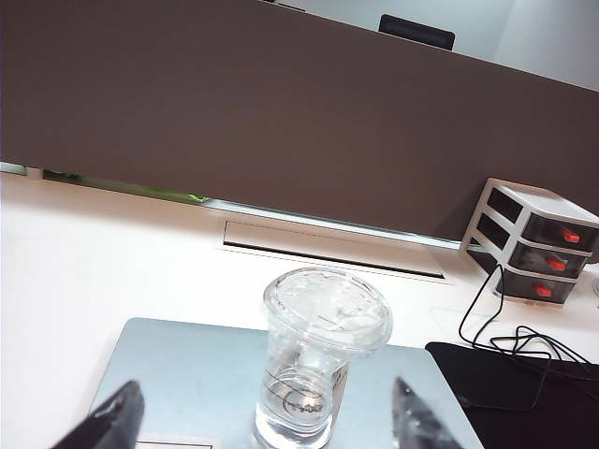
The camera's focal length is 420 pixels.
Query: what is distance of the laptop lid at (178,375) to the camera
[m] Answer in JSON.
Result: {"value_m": 0.363}
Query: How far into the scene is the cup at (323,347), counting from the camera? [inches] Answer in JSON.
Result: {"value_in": 10.2}
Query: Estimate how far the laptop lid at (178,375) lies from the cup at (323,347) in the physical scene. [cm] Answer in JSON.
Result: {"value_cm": 16.7}
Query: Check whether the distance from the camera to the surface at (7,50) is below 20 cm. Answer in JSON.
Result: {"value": false}
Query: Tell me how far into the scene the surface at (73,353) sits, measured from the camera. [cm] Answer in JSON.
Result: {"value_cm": 38.3}
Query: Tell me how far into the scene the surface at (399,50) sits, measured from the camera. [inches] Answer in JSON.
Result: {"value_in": 26.3}
